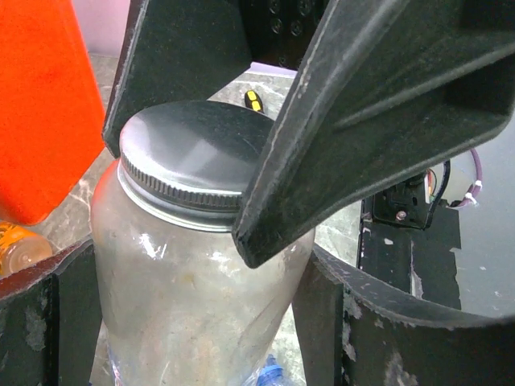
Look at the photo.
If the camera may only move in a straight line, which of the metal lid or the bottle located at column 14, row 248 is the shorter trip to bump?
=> the metal lid
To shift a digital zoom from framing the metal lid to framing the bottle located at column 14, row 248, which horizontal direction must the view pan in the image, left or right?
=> left
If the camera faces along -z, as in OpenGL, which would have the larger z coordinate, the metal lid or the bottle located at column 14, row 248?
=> the metal lid
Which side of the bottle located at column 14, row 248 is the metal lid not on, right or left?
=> left
